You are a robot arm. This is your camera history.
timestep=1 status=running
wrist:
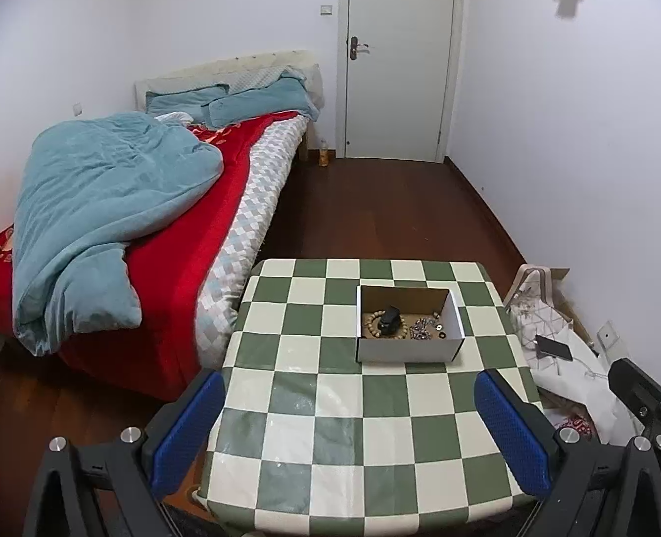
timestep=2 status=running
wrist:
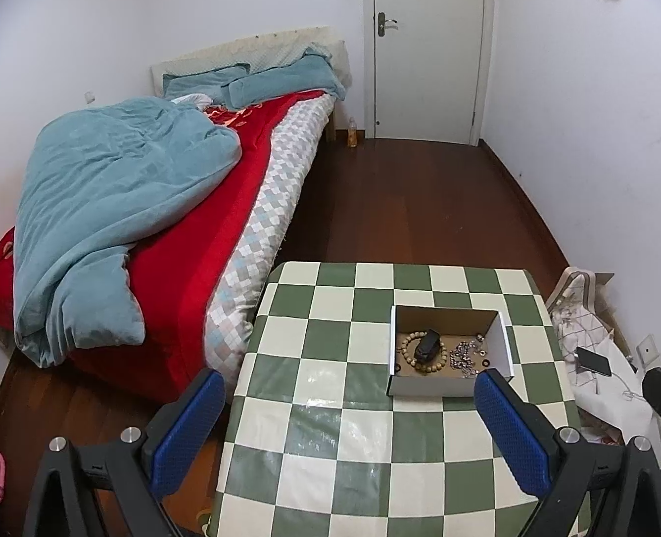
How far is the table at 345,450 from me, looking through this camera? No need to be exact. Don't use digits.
thirty-seven centimetres
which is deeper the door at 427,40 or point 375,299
the door at 427,40
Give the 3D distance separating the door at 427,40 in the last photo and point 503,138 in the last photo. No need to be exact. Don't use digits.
ninety-one centimetres
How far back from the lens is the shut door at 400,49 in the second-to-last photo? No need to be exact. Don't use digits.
one hundred eighty-four centimetres
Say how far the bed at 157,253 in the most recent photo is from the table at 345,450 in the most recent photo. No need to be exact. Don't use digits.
fifty-six centimetres
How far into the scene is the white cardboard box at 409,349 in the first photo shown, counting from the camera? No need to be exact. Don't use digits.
forty-eight centimetres
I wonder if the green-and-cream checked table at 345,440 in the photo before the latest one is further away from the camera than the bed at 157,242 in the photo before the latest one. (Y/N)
N
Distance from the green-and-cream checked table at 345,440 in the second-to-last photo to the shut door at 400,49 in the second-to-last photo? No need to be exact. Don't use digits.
two hundred forty-seven centimetres
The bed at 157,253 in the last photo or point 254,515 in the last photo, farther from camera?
the bed at 157,253 in the last photo
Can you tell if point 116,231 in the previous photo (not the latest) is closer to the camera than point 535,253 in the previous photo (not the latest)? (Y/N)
Y
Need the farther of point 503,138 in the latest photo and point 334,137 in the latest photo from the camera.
point 334,137 in the latest photo
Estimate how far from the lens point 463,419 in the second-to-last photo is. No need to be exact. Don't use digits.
forty-two centimetres
